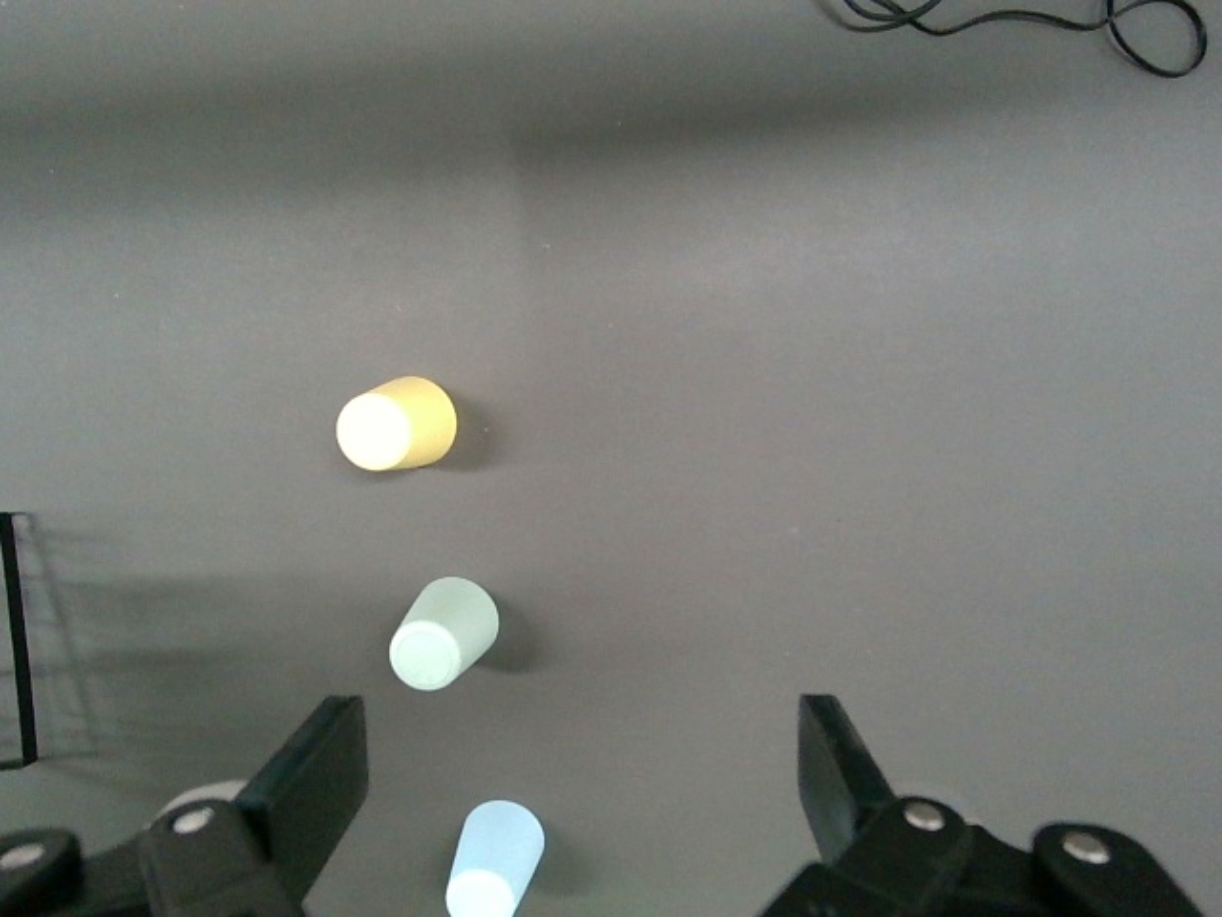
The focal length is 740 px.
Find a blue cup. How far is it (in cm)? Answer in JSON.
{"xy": [495, 862], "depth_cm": 60.2}
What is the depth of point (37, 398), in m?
0.644
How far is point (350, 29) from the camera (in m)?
0.579
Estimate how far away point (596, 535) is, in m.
0.627
